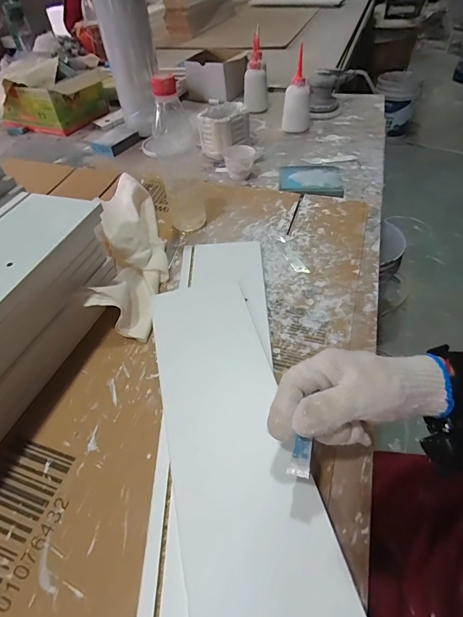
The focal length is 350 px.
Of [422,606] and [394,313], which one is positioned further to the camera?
[394,313]

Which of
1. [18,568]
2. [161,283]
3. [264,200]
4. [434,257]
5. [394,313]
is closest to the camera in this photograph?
[18,568]

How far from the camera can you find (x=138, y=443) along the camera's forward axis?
1.163ft

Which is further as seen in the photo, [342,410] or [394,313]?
[394,313]

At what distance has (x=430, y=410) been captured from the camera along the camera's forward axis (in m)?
0.286

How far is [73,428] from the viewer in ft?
1.207

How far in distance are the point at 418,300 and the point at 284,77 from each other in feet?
3.481

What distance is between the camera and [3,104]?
0.886 metres

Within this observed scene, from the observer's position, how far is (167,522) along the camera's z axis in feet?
0.976

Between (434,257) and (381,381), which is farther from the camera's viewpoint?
(434,257)

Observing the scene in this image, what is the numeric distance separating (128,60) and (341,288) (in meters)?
0.689

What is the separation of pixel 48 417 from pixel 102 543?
14.8cm

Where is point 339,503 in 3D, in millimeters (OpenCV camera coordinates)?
(97, 176, 310)

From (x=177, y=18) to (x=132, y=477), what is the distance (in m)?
1.879

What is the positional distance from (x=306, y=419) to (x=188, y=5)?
188.7 cm

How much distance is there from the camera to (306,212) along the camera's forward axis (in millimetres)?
598

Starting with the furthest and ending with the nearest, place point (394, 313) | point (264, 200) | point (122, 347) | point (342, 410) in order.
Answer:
point (394, 313), point (264, 200), point (122, 347), point (342, 410)

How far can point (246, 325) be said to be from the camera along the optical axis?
0.428m

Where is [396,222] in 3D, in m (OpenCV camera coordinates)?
(0.909, -0.474, 1.903)

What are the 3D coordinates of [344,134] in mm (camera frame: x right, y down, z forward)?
(268, -411, 816)

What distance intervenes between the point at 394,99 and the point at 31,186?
2497mm

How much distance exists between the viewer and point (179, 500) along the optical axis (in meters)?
0.301

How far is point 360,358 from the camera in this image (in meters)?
0.282
